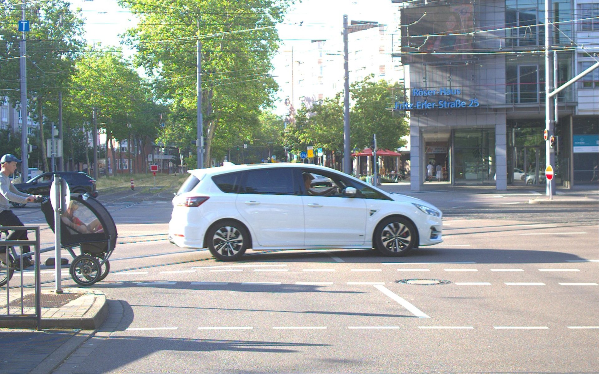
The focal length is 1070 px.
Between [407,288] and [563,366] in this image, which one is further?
[407,288]

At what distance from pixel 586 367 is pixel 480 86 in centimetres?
5598

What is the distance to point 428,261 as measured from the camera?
57.3ft

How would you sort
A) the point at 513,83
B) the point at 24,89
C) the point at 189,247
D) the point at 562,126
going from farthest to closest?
1. the point at 24,89
2. the point at 513,83
3. the point at 562,126
4. the point at 189,247

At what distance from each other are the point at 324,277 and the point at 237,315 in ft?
13.3

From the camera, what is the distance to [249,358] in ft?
28.7

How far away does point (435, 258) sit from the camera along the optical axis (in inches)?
714

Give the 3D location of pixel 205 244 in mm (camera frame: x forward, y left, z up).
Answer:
(17841, 1539, -1025)

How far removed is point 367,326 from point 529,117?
190 feet

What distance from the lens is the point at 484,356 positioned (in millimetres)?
8774

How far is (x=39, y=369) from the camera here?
26.9 feet

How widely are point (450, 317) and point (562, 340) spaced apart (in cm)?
166

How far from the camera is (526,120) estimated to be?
6762 centimetres

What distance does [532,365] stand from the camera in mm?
8458

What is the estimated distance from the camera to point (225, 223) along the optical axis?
58.7 feet

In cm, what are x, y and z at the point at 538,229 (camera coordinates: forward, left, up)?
(2572, -581, -111)

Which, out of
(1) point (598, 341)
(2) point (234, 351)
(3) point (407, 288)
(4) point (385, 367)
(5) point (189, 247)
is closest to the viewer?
(4) point (385, 367)

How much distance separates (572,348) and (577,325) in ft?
4.97

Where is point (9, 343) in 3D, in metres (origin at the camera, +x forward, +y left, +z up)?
(9.44, 2.54, -1.41)

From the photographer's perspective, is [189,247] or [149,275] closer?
[149,275]

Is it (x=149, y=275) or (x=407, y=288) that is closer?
(x=407, y=288)

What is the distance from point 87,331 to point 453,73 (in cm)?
5558

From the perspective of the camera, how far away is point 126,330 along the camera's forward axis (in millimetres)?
10357
